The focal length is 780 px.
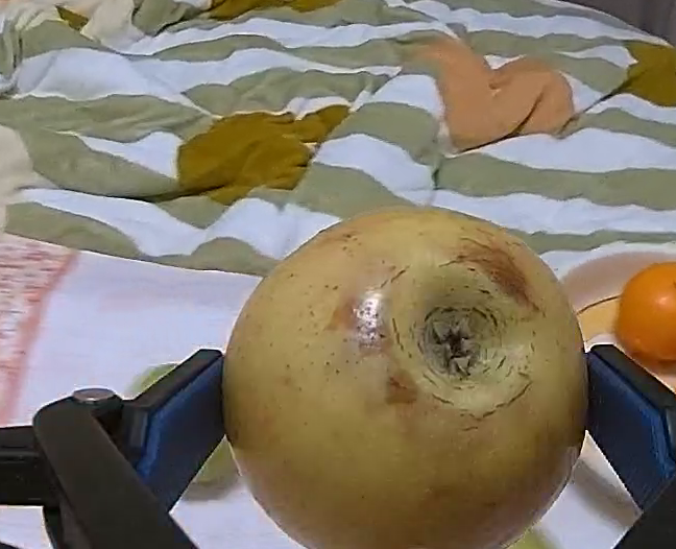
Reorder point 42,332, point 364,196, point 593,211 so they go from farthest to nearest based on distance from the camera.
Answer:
point 593,211, point 364,196, point 42,332

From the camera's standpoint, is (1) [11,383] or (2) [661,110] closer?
(1) [11,383]

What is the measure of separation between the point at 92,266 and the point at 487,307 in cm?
38.6

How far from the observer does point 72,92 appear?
897mm

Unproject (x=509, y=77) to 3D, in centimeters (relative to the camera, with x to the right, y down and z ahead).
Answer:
(22.8, -26.1, 100.2)

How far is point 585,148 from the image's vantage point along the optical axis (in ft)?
3.111

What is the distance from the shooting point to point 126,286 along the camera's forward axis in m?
0.445

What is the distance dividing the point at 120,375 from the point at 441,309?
297 mm

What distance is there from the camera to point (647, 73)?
1.109 metres

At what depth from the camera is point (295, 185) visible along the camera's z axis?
0.772m

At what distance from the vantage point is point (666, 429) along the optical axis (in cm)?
11.1

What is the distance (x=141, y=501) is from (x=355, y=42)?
1.048 metres

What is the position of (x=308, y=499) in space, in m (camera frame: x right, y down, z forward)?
(-0.005, 0.037, 0.125)

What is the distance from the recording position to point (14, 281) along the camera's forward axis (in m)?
0.431

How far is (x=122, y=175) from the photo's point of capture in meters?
0.790

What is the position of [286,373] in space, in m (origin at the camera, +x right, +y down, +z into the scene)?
(-0.008, 0.016, 0.125)

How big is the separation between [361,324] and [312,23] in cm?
106.3

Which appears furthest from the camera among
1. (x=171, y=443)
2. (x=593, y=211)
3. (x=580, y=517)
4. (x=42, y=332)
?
(x=593, y=211)

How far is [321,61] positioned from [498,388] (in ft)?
3.118

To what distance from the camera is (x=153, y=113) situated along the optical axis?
2.842 feet

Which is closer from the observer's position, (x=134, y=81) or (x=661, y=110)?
(x=134, y=81)

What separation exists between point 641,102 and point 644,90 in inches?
1.80

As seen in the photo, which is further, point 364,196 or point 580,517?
point 364,196
